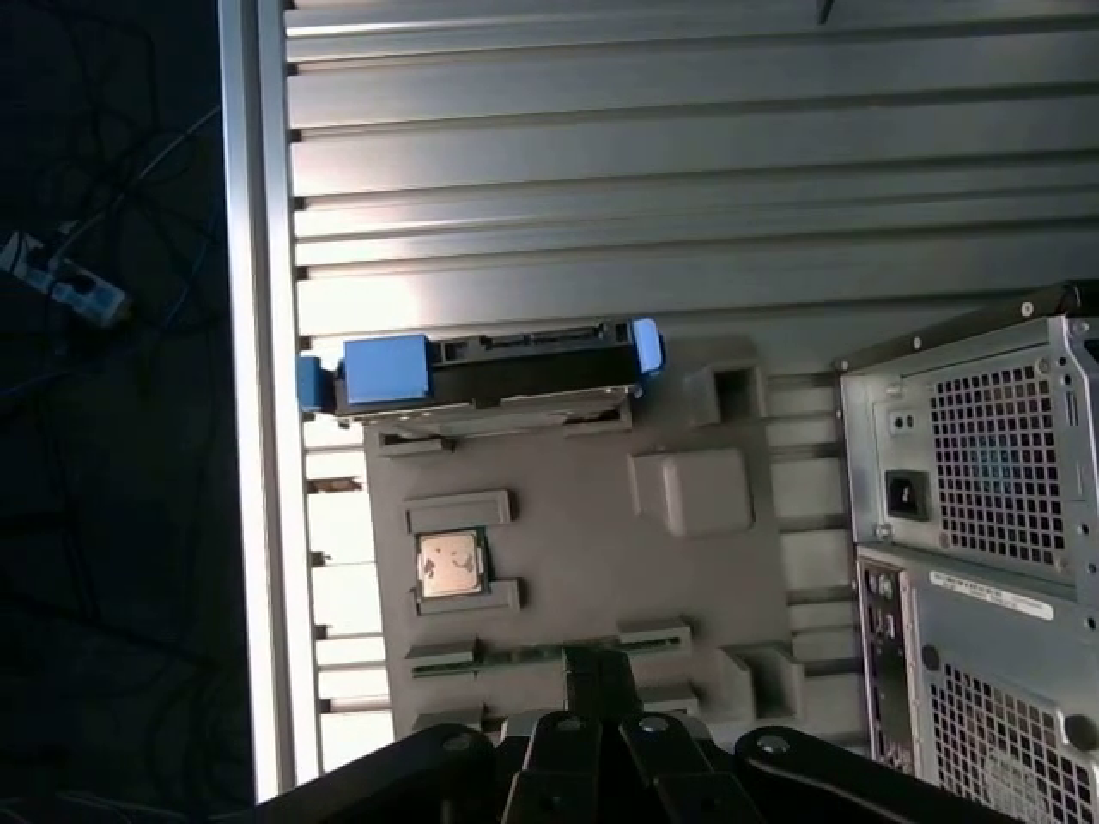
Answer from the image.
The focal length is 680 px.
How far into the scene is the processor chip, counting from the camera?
355 mm.
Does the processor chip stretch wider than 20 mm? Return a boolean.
True
